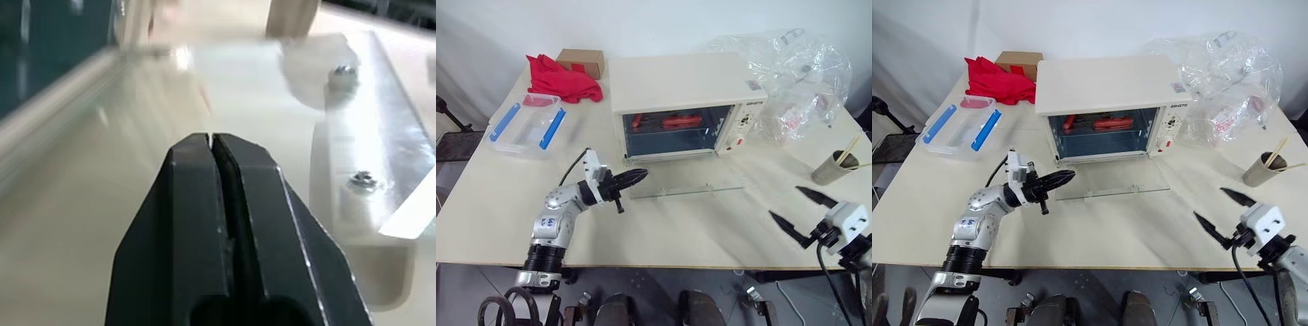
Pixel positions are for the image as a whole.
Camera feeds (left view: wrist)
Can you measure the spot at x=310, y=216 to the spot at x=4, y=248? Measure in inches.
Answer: It comes to 6.5in.
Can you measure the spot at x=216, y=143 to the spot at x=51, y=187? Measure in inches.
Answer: It comes to 6.8in.
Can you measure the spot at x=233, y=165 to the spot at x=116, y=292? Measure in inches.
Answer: It comes to 1.0in.
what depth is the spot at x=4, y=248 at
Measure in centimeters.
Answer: The camera is 20.1cm from the spot at x=4, y=248.
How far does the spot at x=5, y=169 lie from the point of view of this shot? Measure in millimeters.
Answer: It's about 229mm away.
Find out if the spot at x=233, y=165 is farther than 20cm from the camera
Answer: No.
